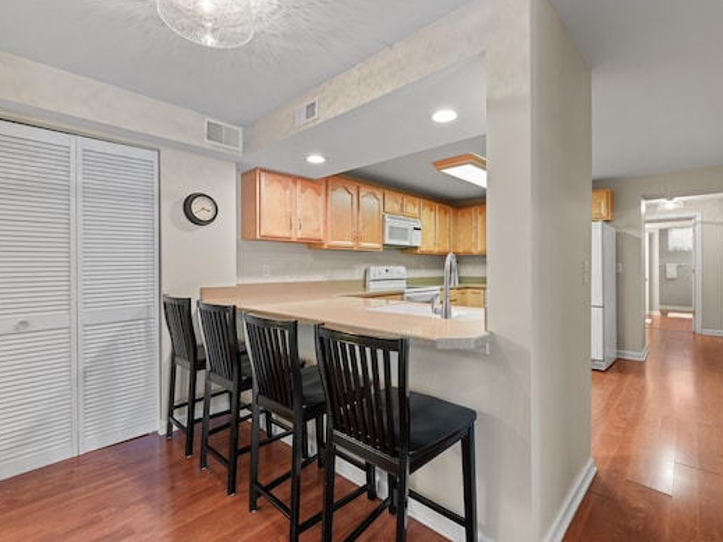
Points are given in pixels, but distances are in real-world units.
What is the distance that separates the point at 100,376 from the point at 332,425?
6.44 feet

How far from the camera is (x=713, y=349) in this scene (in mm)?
5201

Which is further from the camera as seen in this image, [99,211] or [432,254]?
[432,254]

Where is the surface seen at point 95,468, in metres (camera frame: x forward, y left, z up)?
(2.34, 1.63, -1.21)

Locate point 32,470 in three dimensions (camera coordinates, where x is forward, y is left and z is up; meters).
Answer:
(2.32, 1.99, -1.21)

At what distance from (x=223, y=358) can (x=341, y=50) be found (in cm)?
182

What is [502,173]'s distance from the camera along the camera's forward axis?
4.84 feet

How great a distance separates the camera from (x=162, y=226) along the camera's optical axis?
282 cm

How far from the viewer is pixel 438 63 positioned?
1.70m

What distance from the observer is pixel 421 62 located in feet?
5.79

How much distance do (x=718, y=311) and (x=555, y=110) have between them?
7.06 m

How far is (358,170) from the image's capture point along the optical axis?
4.31 metres

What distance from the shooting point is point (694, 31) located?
172 cm

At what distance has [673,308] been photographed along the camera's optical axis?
8.66m

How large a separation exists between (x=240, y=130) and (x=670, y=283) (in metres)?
10.1

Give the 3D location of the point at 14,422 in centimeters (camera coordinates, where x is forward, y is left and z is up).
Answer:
(226, 204, -89)

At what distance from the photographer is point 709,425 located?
2766 mm

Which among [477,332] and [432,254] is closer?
[477,332]

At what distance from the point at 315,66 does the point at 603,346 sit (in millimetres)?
4132

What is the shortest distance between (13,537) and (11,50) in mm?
2423

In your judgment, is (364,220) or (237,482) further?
(364,220)

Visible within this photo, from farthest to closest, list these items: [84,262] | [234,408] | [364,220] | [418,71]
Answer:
[364,220]
[84,262]
[234,408]
[418,71]

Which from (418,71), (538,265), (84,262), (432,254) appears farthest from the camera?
(432,254)
